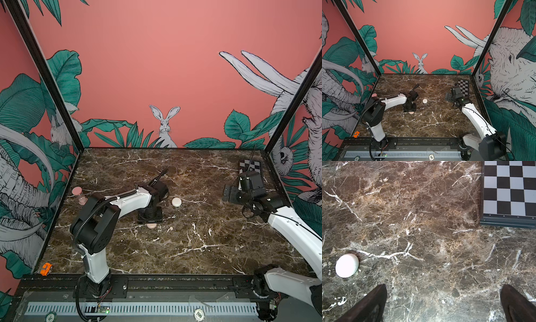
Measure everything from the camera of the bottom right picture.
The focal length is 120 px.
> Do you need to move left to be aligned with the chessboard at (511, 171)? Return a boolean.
False
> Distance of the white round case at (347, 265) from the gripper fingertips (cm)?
27.9
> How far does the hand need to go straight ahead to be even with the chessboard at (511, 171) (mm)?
217
